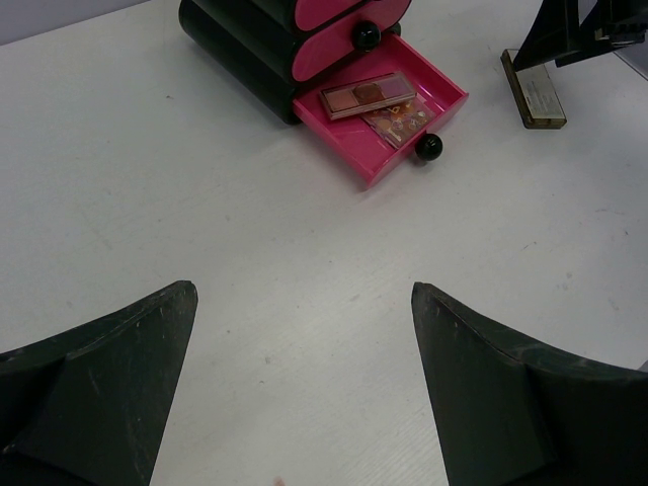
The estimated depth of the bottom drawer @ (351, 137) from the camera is 461 millimeters.
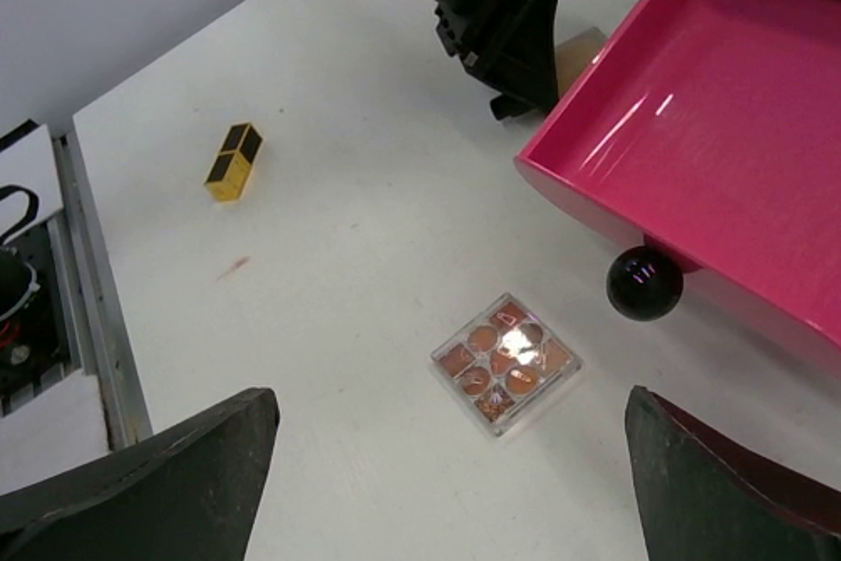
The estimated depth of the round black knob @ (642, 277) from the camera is 261 millimeters.
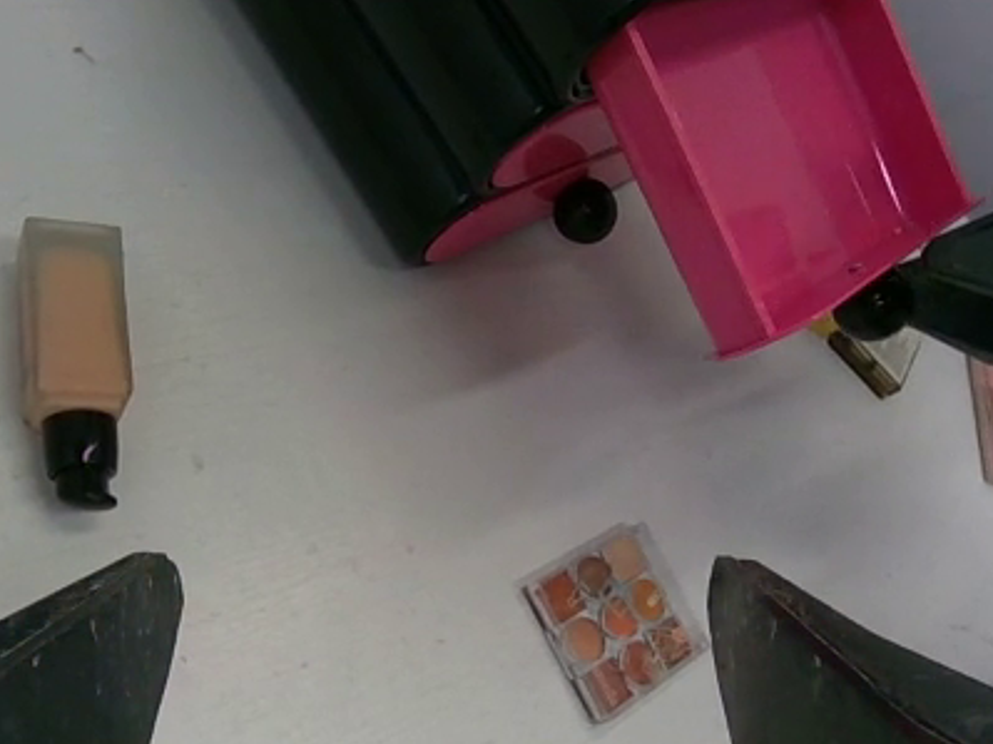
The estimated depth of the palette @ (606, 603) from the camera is 426 millimeters.
